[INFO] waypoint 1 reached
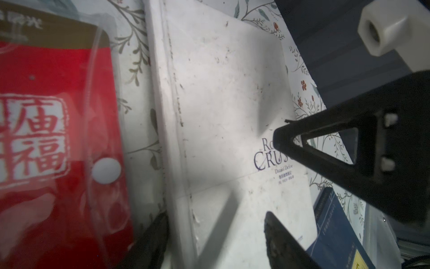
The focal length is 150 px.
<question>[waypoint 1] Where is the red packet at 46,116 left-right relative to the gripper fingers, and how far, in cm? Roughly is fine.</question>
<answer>8 centimetres left.</answer>
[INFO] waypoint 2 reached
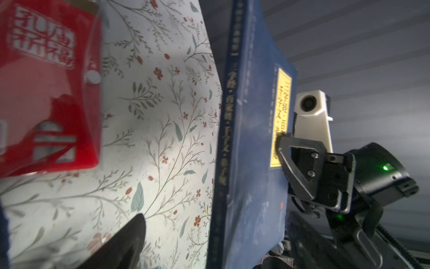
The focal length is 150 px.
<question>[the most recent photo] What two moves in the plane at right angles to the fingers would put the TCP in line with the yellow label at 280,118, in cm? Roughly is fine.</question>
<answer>7 centimetres right; 3 centimetres up.</answer>
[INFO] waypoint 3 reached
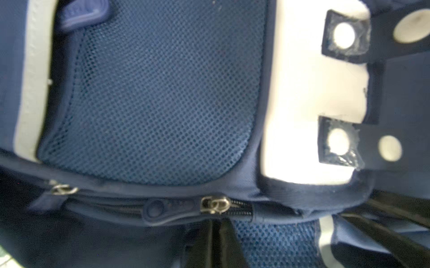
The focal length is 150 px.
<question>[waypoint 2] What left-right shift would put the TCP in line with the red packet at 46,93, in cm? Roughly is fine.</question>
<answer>13 centimetres left.</answer>
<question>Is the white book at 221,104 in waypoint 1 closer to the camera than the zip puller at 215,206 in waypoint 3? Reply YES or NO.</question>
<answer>NO.</answer>
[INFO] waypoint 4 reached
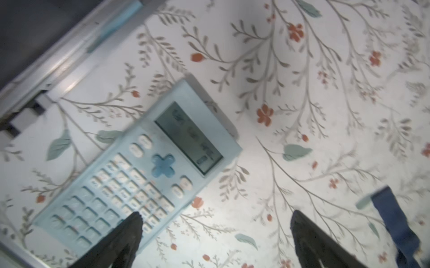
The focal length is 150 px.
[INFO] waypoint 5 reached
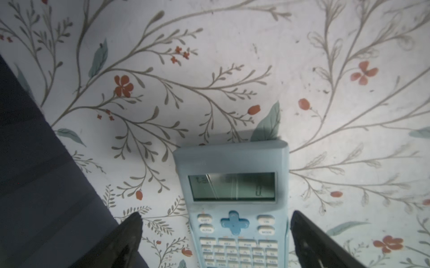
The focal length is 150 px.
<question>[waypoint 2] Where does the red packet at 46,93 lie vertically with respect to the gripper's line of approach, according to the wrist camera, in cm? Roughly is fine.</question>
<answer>6 centimetres up.</answer>
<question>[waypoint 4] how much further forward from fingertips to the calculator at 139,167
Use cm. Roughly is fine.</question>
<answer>Roughly 4 centimetres.</answer>
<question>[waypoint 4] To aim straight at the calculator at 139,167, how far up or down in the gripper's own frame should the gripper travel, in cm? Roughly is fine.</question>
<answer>1 centimetre up.</answer>
